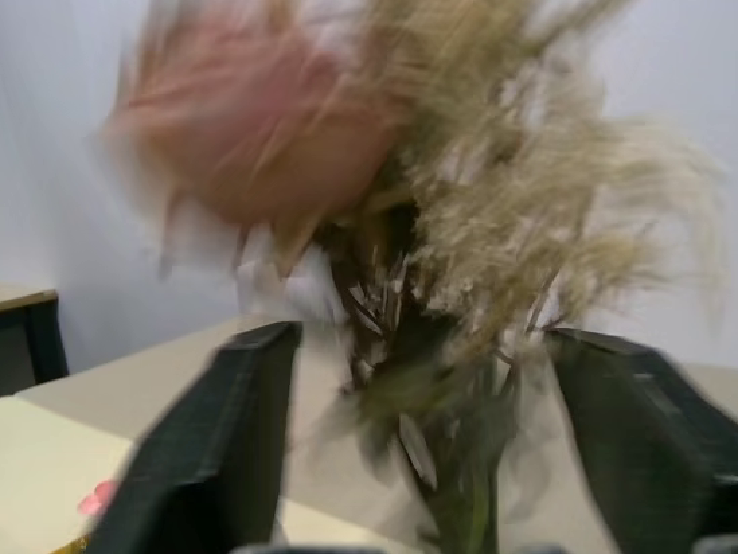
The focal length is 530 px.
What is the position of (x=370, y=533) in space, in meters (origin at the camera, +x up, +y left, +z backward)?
(-0.178, -0.001, -0.363)

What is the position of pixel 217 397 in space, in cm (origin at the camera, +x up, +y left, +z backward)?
(-1.6, 2.0, -7.0)

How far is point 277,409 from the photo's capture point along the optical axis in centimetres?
8.5

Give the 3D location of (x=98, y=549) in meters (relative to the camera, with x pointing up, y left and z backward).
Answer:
(-0.029, 0.029, -0.056)

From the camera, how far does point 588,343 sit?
0.295 feet

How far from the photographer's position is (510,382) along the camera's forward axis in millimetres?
124

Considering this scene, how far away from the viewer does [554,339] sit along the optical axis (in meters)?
0.101

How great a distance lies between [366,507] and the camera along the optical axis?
1.286ft

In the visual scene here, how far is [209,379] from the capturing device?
0.244ft

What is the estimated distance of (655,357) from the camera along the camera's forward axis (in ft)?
0.260

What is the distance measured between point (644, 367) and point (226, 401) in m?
0.060

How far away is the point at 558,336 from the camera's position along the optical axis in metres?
0.100

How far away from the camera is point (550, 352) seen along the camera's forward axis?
107 mm
